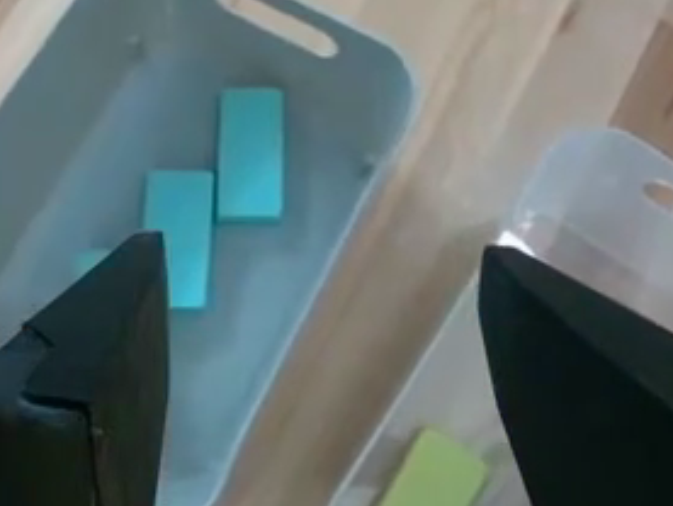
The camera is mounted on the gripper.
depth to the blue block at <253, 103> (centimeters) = 36.3
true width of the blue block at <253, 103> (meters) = 0.030
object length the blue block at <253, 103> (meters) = 0.061
